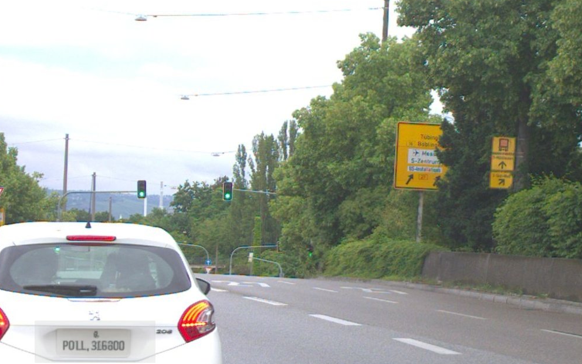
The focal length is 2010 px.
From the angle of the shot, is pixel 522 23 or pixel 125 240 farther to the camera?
pixel 522 23

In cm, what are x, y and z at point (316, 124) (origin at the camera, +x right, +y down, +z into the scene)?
(99, -223, 7949)

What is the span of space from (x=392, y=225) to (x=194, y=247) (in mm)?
61904

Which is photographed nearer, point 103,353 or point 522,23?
point 103,353

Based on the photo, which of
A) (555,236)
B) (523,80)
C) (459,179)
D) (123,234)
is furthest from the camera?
(459,179)

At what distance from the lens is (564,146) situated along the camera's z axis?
5482 centimetres

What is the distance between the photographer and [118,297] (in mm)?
11765

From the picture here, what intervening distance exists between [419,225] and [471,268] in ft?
54.9

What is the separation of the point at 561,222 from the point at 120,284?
3382 centimetres

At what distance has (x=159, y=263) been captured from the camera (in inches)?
474

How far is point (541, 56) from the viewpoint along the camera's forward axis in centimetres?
4964

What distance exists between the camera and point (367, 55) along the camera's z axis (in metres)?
79.7

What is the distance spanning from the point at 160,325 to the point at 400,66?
6780cm

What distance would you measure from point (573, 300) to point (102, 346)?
30539 millimetres

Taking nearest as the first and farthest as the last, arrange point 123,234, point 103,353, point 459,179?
point 103,353
point 123,234
point 459,179

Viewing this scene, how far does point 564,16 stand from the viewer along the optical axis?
4987cm

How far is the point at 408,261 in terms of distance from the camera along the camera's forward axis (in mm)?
58015

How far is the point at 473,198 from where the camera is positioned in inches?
2187

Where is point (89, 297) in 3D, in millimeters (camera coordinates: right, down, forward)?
(-1178, 670, 11716)

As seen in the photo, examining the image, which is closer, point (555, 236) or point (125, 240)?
point (125, 240)

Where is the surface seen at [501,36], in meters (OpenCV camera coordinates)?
(5.08, -3.50, 48.91)

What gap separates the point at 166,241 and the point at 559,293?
30817 millimetres

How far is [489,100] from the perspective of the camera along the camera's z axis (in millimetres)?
48971
